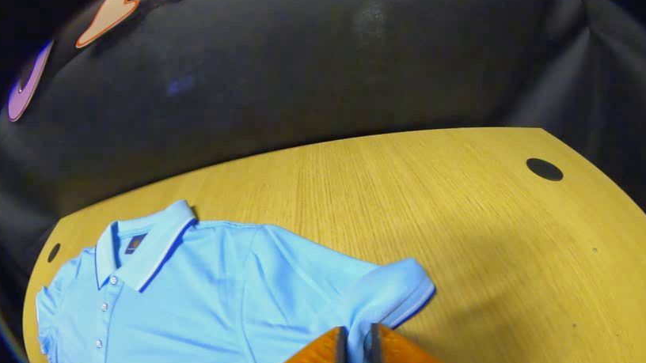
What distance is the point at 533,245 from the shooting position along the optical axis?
149 mm

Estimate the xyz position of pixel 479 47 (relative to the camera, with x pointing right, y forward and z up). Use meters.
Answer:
(0.216, 0.275, 0.246)

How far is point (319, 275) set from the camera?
171mm

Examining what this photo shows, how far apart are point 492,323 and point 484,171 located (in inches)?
7.73

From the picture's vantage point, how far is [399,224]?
0.20 meters

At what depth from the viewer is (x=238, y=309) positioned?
157mm

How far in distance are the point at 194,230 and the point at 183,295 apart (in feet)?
0.27

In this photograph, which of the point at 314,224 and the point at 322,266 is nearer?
the point at 322,266

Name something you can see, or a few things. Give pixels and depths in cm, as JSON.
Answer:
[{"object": "wood-grain table", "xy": [451, 193], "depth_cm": 22.0}, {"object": "light blue polo shirt", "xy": [182, 312], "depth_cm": 15.7}]

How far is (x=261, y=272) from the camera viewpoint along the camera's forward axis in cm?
18.1

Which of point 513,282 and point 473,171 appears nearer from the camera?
point 513,282

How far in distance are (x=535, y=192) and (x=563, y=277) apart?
0.12 meters

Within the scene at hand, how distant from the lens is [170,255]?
21.0 cm

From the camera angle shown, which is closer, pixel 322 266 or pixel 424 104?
pixel 322 266

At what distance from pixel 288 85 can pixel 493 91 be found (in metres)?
0.33

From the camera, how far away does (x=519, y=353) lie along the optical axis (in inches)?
3.25

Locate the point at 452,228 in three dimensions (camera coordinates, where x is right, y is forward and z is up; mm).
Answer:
(105, 183, -41)

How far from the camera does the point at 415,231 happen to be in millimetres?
187
